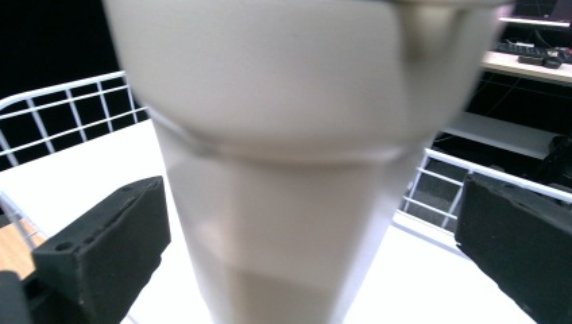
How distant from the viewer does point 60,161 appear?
0.233 metres

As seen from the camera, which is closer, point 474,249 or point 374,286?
point 474,249

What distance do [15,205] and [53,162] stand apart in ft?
0.172

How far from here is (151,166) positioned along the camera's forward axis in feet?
0.771

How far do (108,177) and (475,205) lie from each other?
232mm

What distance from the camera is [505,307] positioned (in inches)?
6.05

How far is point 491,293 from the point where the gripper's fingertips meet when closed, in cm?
13.2

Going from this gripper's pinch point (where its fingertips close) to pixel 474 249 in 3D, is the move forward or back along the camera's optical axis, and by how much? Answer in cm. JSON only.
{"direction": "back", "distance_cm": 3.6}

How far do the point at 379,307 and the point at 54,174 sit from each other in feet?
0.788

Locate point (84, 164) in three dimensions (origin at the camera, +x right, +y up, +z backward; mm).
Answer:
(-159, -2, -231)

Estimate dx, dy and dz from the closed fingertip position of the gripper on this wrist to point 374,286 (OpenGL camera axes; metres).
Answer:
(0.040, -0.062, -0.047)

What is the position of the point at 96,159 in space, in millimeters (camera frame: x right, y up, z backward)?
(-153, 1, -236)

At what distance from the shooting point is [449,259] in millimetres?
177

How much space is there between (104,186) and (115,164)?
2.9cm

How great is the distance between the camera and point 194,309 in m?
0.142

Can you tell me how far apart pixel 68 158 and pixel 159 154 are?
0.070 meters

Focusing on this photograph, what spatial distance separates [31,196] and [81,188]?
1.12 inches

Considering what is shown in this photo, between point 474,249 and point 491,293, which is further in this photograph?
point 491,293

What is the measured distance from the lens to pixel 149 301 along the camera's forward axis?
143 mm

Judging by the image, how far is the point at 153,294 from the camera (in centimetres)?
14.6

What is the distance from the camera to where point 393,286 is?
160 mm

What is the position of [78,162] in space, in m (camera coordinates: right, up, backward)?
(-0.165, -0.001, -0.233)

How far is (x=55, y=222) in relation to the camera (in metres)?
0.178
